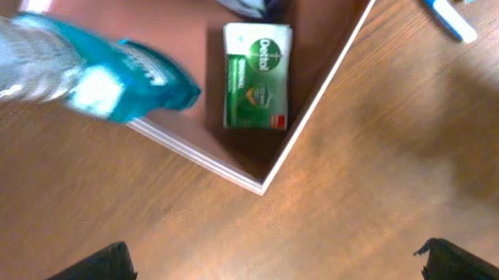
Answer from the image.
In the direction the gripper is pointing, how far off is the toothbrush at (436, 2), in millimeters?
218 millimeters
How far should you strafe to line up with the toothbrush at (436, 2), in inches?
right by 5.2 inches
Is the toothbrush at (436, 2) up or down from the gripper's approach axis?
up
